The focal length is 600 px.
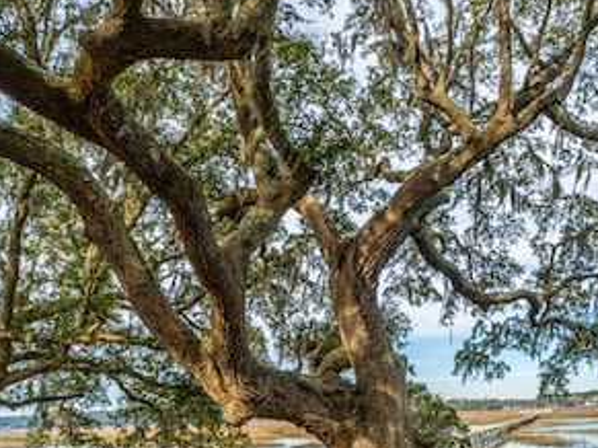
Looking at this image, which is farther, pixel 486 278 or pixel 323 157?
pixel 486 278

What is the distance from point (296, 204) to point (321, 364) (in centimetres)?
180

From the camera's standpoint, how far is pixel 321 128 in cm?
655

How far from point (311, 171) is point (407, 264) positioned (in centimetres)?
377

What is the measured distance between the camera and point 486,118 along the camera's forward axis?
308 inches

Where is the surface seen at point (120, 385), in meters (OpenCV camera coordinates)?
(-2.80, 2.68, 10.35)

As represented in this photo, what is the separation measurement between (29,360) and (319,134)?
24.0ft

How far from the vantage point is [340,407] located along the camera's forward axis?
223 inches

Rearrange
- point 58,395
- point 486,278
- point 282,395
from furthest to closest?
point 58,395
point 486,278
point 282,395

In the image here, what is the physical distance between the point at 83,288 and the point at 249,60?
4.88 metres

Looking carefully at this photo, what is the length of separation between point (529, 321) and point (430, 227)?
2.00 metres

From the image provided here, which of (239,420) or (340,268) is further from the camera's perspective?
(340,268)

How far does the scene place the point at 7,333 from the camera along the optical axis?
29.0 feet

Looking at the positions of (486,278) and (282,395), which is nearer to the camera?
(282,395)

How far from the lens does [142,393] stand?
10125mm

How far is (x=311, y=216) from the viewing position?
6373 mm

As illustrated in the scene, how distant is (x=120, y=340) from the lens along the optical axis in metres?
8.96

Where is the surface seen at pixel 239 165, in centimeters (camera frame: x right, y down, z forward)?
(-62, -65, 731)

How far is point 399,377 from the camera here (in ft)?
19.1

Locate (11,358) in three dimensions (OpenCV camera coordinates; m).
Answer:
(-4.31, 2.14, 10.22)

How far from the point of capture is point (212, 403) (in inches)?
368

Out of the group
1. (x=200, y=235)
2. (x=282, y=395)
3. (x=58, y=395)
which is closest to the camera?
(x=200, y=235)

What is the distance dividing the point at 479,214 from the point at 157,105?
4.52 metres
